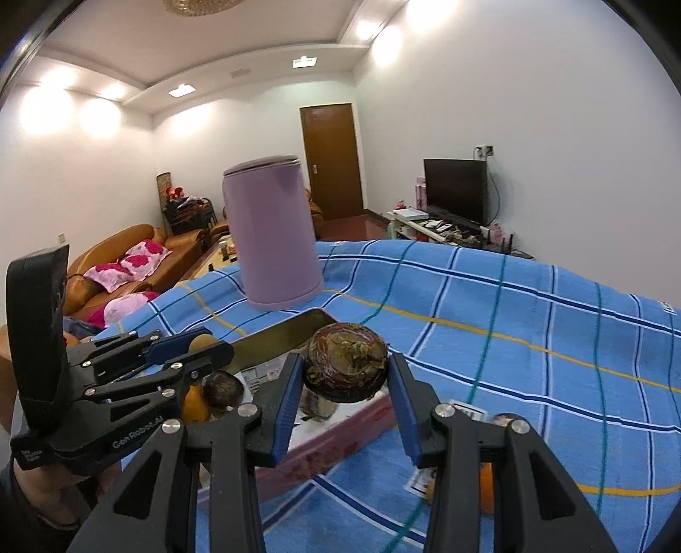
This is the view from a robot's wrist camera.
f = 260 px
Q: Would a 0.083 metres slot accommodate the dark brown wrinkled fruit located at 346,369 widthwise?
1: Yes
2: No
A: 1: Yes
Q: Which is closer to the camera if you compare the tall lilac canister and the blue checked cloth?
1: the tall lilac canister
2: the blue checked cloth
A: 2: the blue checked cloth
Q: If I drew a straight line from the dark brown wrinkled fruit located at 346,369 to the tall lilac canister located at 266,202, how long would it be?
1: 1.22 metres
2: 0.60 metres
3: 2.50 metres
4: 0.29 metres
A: 4: 0.29 metres
